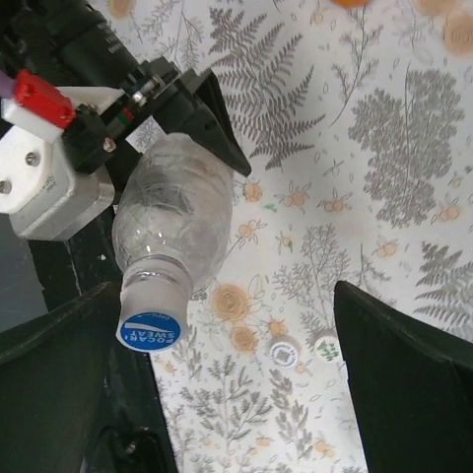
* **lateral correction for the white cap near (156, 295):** left
